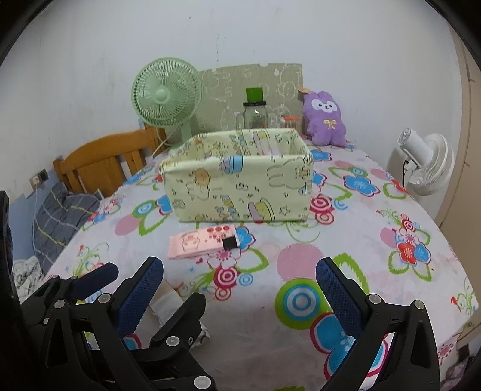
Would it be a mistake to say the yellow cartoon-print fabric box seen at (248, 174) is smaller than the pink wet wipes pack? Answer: yes
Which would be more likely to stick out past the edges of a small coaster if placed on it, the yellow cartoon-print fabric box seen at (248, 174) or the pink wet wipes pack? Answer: the yellow cartoon-print fabric box
